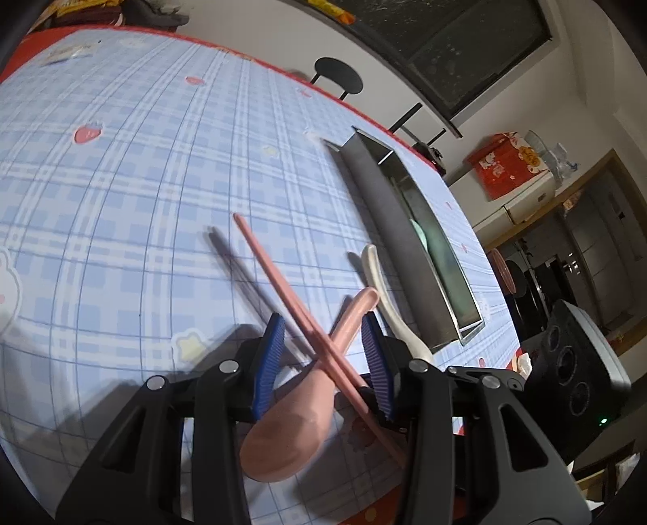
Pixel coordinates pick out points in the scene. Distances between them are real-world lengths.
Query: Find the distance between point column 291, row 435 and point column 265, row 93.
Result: About 0.378 m.
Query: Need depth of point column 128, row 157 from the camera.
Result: Looks like 0.122 m.
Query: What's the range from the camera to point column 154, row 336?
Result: Its depth is about 0.094 m.
